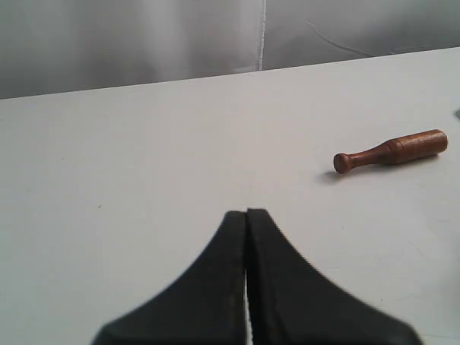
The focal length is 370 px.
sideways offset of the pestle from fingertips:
161 mm to the right.
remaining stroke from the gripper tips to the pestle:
281 mm.
